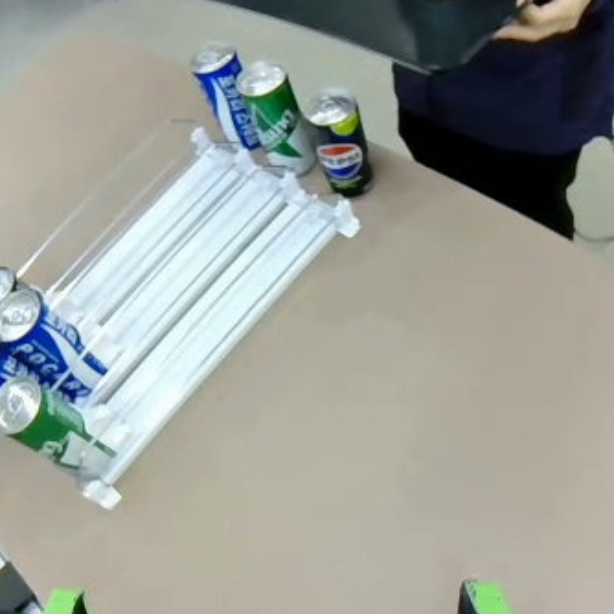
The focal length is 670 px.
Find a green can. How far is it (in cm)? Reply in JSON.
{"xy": [28, 414], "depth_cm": 51.7}
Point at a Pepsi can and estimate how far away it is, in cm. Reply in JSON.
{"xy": [331, 114], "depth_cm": 58.9}
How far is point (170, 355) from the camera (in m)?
0.666
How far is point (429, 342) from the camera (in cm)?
60.2
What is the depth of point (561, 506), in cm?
51.4
